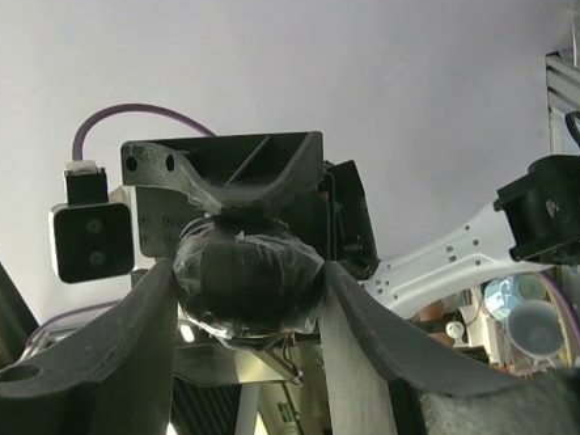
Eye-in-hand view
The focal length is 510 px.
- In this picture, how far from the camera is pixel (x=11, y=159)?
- 77.4 centimetres
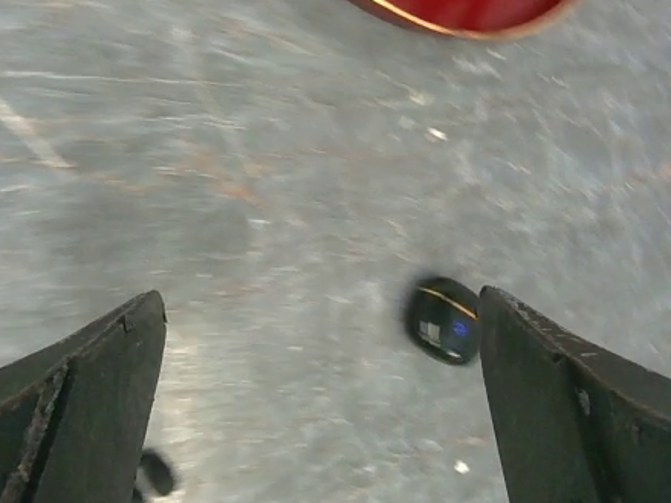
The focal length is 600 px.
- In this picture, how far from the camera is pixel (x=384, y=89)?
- 34.8 centimetres
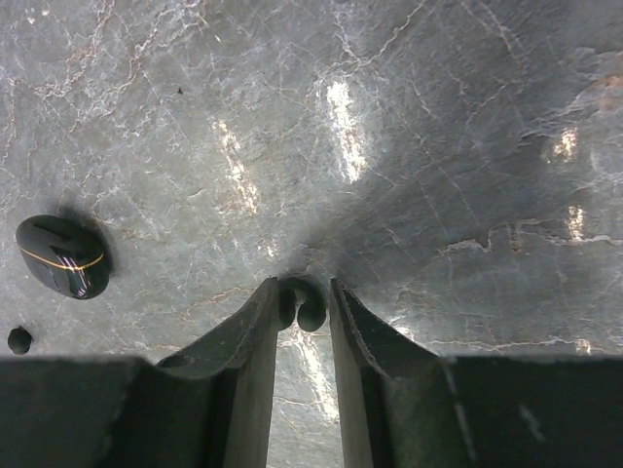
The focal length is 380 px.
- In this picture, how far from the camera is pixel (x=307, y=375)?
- 18.7 centimetres
